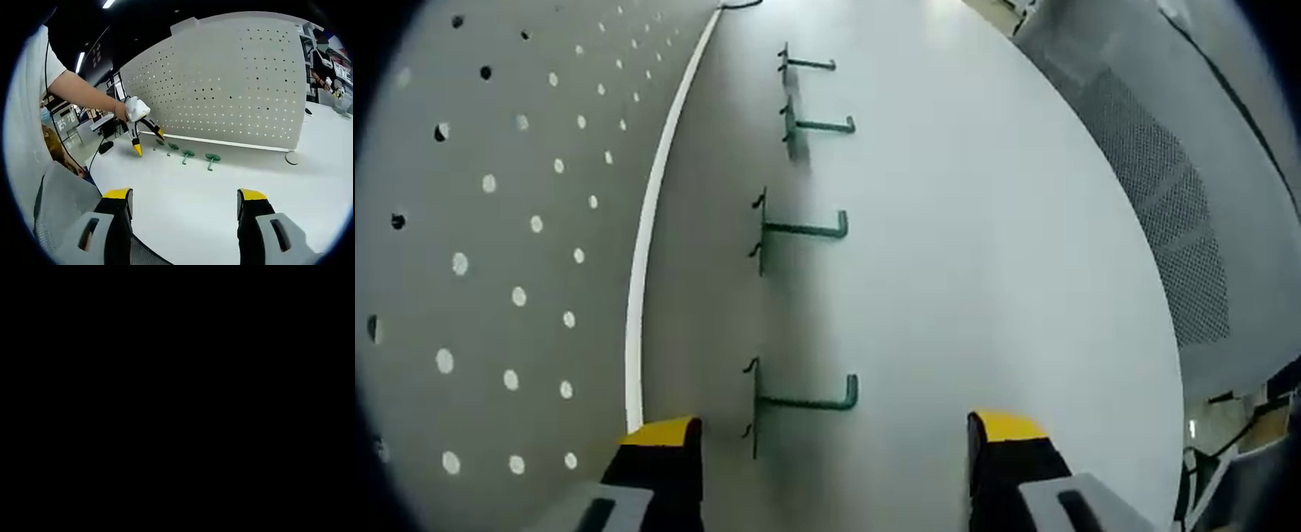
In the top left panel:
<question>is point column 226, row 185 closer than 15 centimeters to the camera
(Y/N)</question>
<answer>N</answer>
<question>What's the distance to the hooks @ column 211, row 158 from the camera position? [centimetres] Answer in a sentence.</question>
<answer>The distance from the camera to the hooks @ column 211, row 158 comes out to 31.4 centimeters.</answer>
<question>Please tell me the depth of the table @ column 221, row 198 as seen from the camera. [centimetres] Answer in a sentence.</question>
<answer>The distance from the camera to the table @ column 221, row 198 is 20.5 centimeters.</answer>
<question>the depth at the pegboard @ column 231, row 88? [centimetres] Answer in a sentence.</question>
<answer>Relative to the camera, the pegboard @ column 231, row 88 sits at a depth of 26.9 centimeters.</answer>
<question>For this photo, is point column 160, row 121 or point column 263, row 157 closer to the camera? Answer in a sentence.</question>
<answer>Of point column 160, row 121 and point column 263, row 157, the one in front from the camera's view is point column 263, row 157.</answer>
